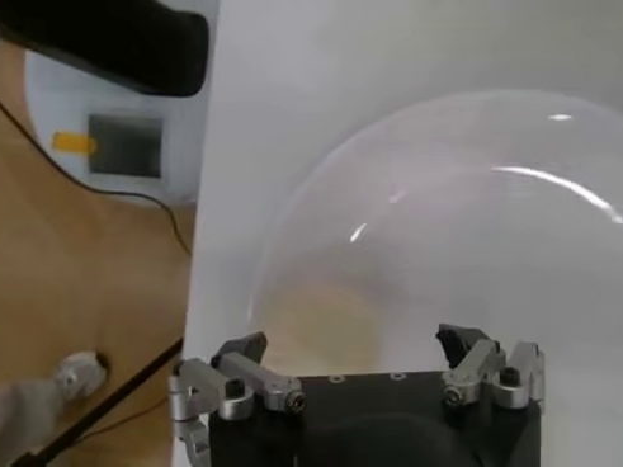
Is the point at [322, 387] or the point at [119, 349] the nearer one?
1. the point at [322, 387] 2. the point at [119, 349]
1. the point at [322, 387]
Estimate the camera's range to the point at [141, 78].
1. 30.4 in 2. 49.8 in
1. 30.4 in
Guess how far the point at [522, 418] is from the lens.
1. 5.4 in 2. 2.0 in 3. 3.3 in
1. 5.4 in
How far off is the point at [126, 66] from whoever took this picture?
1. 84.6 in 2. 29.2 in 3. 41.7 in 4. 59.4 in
2. 29.2 in
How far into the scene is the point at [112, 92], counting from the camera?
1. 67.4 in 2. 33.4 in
2. 33.4 in
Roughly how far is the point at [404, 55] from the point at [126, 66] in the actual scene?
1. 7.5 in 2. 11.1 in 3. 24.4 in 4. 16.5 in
3. 24.4 in
